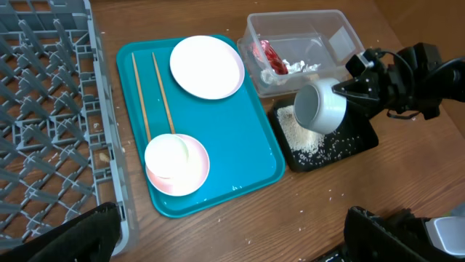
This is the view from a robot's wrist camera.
- forward distance from the gripper tips along the tool axis to the small pink bowl seen at (176, 186): 11 inches
- the small pink bowl seen at (176, 186) side relative to gripper (left/right): left
